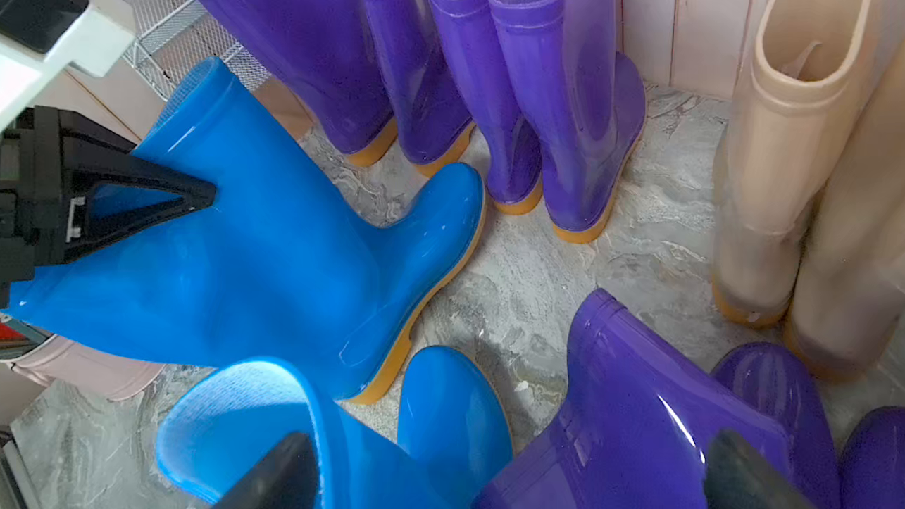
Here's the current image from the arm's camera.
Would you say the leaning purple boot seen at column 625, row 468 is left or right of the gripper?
The answer is right.

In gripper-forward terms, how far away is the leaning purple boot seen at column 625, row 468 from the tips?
The leaning purple boot seen at column 625, row 468: 0.101 metres.

